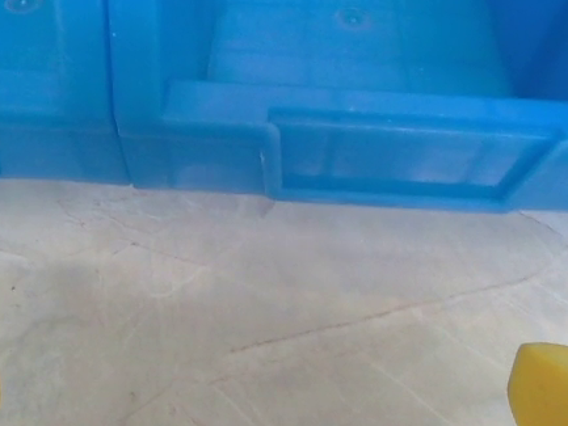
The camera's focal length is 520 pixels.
What's the distance to point (562,210) from the camera position?
165 mm
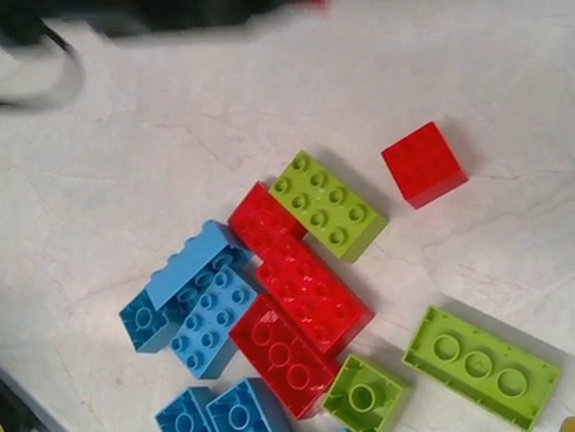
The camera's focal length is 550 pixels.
What's the distance to point (411,288) from the camera position?
286 mm
